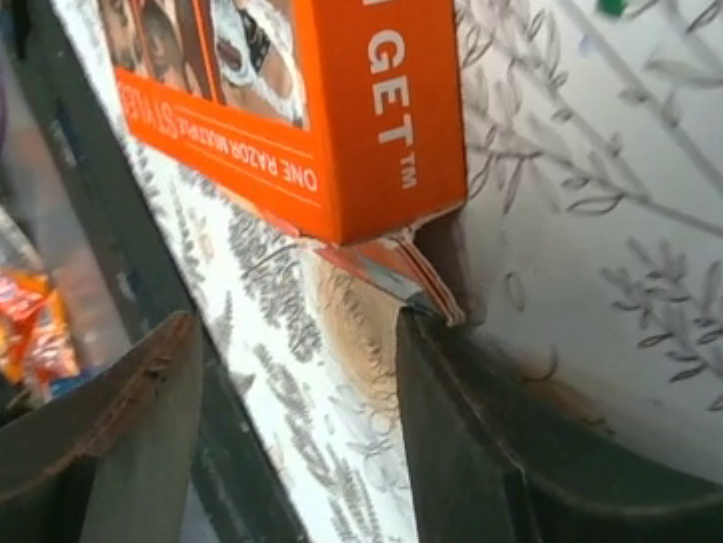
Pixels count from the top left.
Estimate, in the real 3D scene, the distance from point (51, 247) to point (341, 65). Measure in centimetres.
About 51cm apart.

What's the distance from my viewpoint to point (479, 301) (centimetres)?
It's 13cm away.

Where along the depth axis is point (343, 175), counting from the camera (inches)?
Close to 4in.

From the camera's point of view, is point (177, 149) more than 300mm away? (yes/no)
No

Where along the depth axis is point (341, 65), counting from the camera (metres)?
I'd say 0.10m.

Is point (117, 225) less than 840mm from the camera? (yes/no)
Yes

